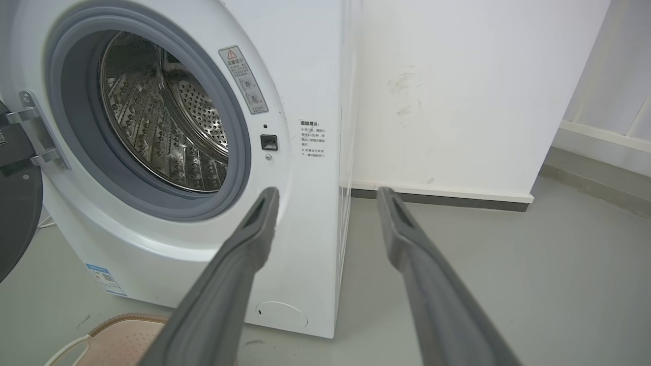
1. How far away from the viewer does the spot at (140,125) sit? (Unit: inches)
Approximately 22.8 in
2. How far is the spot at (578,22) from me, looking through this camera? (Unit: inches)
Approximately 24.5 in
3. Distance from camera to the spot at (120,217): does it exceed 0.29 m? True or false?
True
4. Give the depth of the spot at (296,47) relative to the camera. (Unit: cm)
Approximately 26.2 cm
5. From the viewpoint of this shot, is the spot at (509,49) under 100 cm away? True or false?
True
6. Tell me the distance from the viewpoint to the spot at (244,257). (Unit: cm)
Approximately 7.6 cm
